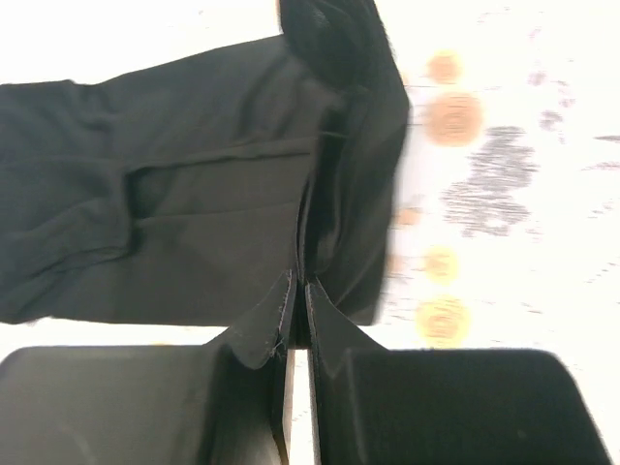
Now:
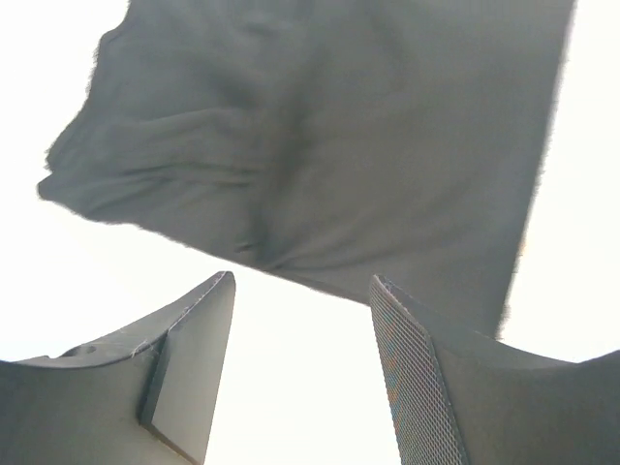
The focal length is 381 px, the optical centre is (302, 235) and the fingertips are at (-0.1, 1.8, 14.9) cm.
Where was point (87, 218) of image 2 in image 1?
[13, 323]
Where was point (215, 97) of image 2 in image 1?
[79, 192]
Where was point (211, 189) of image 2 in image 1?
[97, 269]
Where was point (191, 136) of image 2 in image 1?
[70, 230]
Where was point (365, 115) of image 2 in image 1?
[187, 175]
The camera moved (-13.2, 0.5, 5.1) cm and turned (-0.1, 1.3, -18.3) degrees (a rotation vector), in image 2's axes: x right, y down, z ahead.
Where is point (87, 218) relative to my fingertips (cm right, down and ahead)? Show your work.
Same point in image 1: (13, 323)
Lens distortion: small
With the camera's turn undone = (13, 323) rotated by (0.1, -1.3, 18.3) degrees = (-14, 226)
Shift in x = -14 - 87 = -101 px
Pixels from centre = -14 - 302 = -316 px
Depth = (focal length · move right - pixels from centre · move ahead) / shift = (381 · (-13.2) - (-316) · 5.1) / (-101) = (-5029.2 - (-1611.6)) / (-101) = -3417.6 / (-101) = 33.8 cm
Right of the camera ≈ -19.2 cm
Down from the camera ≈ -1.6 cm
Offset = (right, down, depth) - fingertips = (-19.2, -1.6, 33.8) - (-0.1, 1.8, 14.9) = (-19.1, -3.4, 18.9) cm
If I closed now, would that point be between the fingertips? no
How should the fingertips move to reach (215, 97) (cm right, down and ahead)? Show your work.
Same point in image 1: (79, 192)
Lens distortion: small
With the camera's turn undone = (79, 192) rotated by (0.1, -1.3, 18.3) degrees = (93, 121)
Shift in x = 93 - 215 = -122 px
Pixels from centre = 93 - 302 = -209 px
Depth = (focal length · move right - pixels from centre · move ahead) / shift = (381 · (-13.2) - (-209) · 5.1) / (-122) = (-5029.2 - (-1065.9)) / (-122) = -3963.3 / (-122) = 32.5 cm
Right of the camera ≈ -7.5 cm
Down from the camera ≈ -11.9 cm
Offset = (right, down, depth) - fingertips = (-7.5, -11.9, 32.5) - (-0.1, 1.8, 14.9) = (-7.4, -13.7, 17.6) cm
If I closed now, would that point be between the fingertips? no
